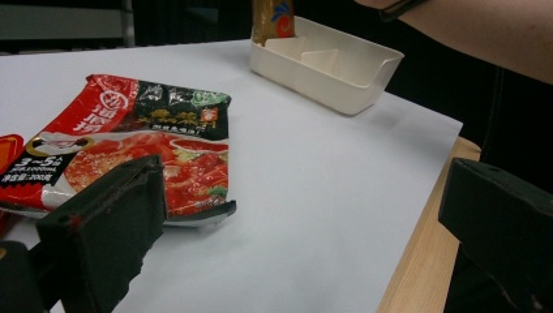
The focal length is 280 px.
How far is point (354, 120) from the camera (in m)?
0.429
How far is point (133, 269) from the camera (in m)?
0.071
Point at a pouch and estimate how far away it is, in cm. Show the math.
Pixel: (274, 20)
Edges: (253, 23), (294, 23)
Span in pixels = 294 - 253 = 41 px
Actual span ≈ 7.4 cm
Depth = focal length × actual span / span in pixels = 280 × 7.4 / 41 = 50.5 cm
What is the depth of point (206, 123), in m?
0.281
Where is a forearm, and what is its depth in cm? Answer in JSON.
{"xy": [484, 31], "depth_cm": 30.2}
